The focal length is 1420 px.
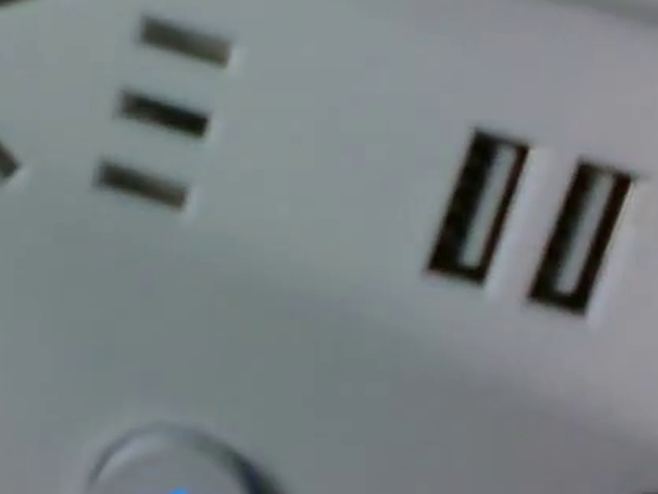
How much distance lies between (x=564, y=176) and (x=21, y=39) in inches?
1.79

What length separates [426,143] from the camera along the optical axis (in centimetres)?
11.6

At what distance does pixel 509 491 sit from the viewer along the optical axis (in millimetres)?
124

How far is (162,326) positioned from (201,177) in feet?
0.045

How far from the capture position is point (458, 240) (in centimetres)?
11.9

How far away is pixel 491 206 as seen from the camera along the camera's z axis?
0.386 feet

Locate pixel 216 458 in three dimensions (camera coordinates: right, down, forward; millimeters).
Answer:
(-10, 18, 122)

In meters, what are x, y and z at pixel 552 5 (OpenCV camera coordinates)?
(0.017, -0.019, 0.113)

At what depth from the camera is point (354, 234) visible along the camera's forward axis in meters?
0.118

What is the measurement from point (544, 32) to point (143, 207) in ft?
0.116

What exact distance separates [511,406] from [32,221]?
0.143ft

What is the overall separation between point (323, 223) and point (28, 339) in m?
0.028

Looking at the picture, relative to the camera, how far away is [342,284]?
120mm

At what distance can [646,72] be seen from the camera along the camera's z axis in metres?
0.114

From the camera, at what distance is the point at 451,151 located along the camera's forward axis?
116 millimetres

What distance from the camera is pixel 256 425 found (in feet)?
0.404

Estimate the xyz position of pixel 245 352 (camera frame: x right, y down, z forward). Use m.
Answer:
(-0.007, 0.009, 0.121)
